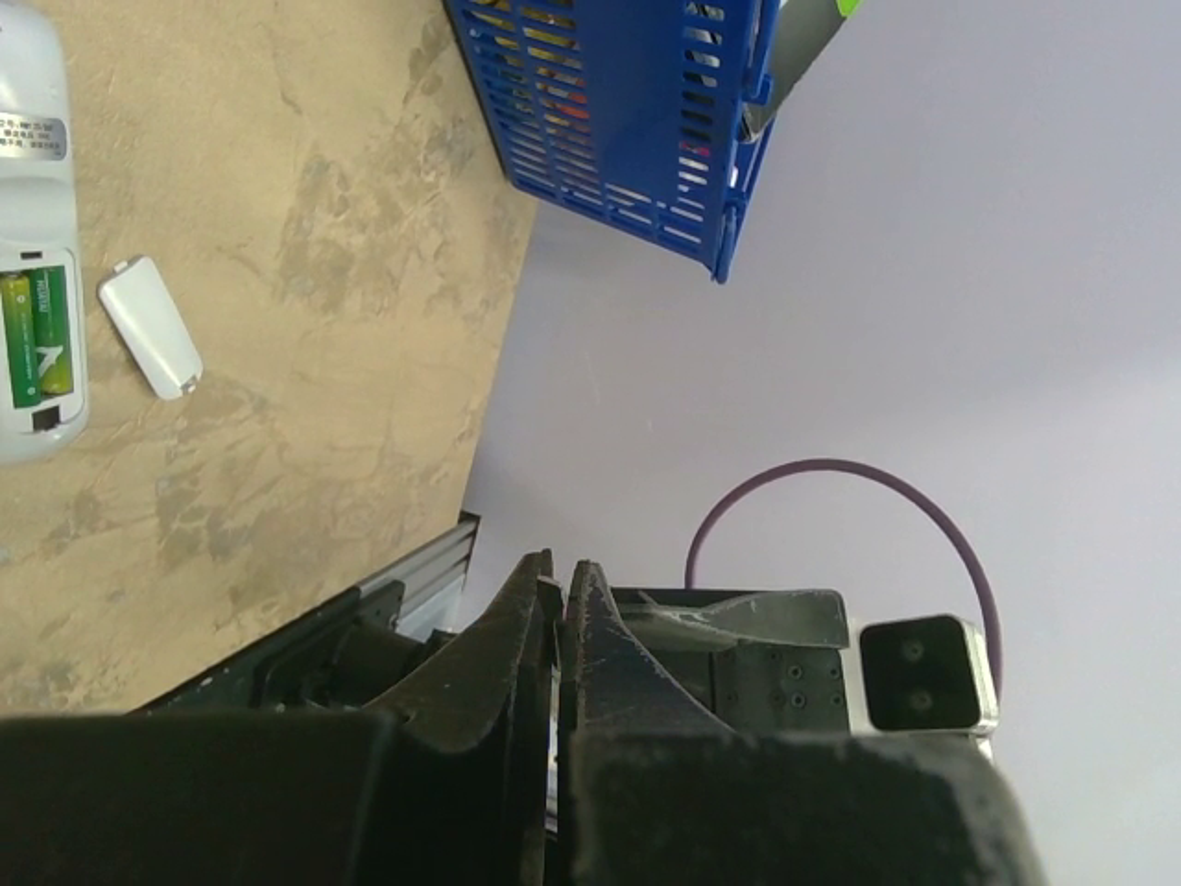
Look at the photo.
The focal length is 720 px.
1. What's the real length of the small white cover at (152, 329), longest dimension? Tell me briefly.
It measures roughly 61 mm.
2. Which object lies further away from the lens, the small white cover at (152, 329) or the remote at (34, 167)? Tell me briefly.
The farther one is the small white cover.
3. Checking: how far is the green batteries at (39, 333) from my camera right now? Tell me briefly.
Somewhere near 232 mm.
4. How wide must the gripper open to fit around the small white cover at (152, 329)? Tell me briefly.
It measures about 25 mm.
